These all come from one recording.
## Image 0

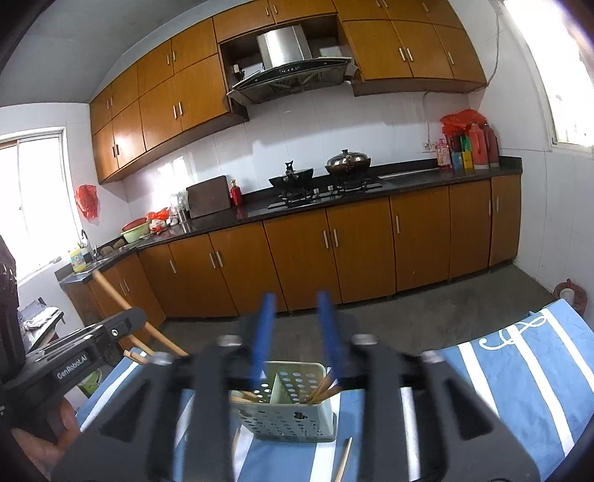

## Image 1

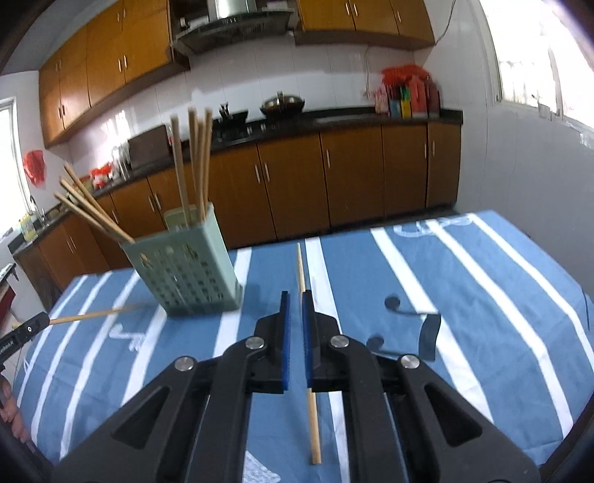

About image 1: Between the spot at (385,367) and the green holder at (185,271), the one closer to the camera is the spot at (385,367).
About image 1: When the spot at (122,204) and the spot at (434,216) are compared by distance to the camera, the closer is the spot at (122,204).
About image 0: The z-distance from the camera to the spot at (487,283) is 1.2 metres.
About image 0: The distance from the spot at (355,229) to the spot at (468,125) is 1.3 metres.
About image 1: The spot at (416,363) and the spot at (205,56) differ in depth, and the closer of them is the spot at (416,363).
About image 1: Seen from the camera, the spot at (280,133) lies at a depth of 1.2 metres.
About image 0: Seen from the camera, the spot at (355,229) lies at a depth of 1.3 metres.
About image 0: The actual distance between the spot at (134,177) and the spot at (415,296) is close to 2.8 metres.
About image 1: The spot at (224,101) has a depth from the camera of 1.5 metres.
